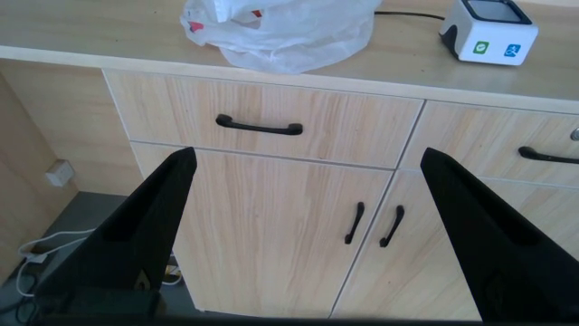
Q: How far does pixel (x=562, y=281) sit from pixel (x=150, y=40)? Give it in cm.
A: 51.6 centimeters
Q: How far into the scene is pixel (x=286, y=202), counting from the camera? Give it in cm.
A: 58.2 centimeters
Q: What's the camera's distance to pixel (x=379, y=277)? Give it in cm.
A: 75.7 centimeters
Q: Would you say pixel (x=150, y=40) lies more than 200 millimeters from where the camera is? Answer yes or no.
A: yes
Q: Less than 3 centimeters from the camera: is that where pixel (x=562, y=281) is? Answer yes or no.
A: no
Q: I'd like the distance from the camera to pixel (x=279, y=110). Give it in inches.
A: 17.3 inches
